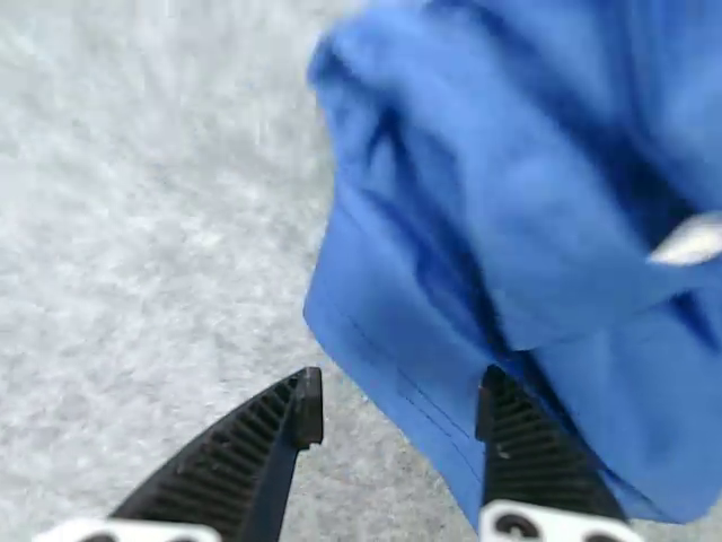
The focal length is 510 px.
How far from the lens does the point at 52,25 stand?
0.393 feet

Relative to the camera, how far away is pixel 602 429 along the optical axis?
11.8cm

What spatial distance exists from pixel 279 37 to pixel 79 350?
0.102 meters

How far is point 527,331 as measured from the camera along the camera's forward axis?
111 mm

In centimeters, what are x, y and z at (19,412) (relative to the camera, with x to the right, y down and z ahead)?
(-9.9, 4.4, 15.5)

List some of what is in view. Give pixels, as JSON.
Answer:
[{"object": "tiny white tag", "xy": [690, 239]}]

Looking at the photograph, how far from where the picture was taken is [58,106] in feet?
0.415

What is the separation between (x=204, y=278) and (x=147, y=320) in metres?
0.022

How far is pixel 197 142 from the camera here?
0.426 feet

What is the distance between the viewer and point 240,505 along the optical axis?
3.15 inches

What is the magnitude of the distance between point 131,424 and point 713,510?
7.43 inches

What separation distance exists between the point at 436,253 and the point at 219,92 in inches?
2.58

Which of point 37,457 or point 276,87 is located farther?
point 37,457

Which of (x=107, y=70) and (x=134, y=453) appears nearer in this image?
(x=107, y=70)

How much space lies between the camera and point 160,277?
143mm

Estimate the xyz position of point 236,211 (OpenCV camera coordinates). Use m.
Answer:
(-0.030, -0.014, 0.136)

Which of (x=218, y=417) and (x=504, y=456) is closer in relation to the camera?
(x=504, y=456)

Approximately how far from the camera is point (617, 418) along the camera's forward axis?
0.117 meters
